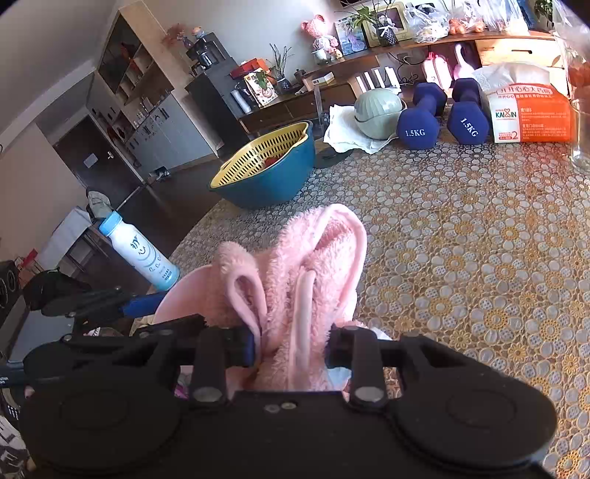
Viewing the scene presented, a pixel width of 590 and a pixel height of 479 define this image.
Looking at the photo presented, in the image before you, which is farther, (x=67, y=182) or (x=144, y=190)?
(x=144, y=190)

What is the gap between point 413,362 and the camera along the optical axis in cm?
6.7

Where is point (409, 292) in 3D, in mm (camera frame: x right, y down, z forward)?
(104, 35, 221)

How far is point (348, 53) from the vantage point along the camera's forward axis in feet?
5.040

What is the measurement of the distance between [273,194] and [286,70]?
217.1 centimetres

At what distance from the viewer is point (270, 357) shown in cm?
10.0

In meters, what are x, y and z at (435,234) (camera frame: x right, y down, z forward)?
(0.146, -0.017, 0.246)

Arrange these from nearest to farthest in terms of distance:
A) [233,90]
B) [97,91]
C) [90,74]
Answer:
[233,90], [90,74], [97,91]

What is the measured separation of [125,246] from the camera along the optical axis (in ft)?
1.236

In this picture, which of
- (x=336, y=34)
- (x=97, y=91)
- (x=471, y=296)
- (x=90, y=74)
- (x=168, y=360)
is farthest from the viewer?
(x=97, y=91)

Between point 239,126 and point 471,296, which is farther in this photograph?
point 239,126

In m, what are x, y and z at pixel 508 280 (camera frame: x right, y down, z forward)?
(0.181, 0.024, 0.172)

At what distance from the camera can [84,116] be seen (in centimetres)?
358.9

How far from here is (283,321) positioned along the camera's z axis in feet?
0.338

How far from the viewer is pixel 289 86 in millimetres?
2045

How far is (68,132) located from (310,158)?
528.1 cm

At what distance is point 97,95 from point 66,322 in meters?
5.297

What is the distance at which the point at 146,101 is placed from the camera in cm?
304.5

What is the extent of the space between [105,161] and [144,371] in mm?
5272

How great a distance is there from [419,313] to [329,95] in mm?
1811

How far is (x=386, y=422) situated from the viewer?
0.048 m

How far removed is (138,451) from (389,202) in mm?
330

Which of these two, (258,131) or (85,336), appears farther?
(258,131)
